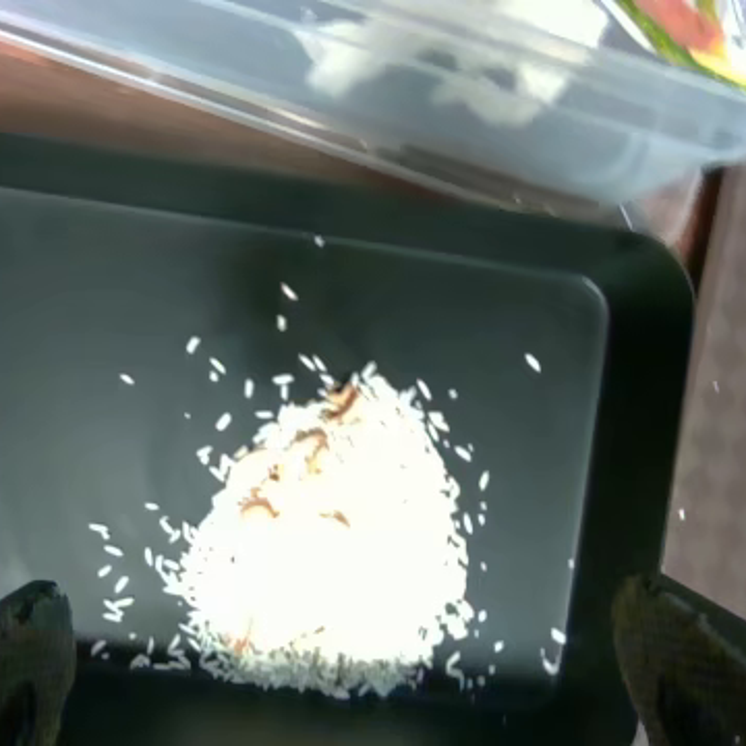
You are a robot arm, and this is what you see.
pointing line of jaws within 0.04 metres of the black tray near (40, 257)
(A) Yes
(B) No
(B) No

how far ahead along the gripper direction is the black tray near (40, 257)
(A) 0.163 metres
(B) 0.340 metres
(A) 0.163 metres

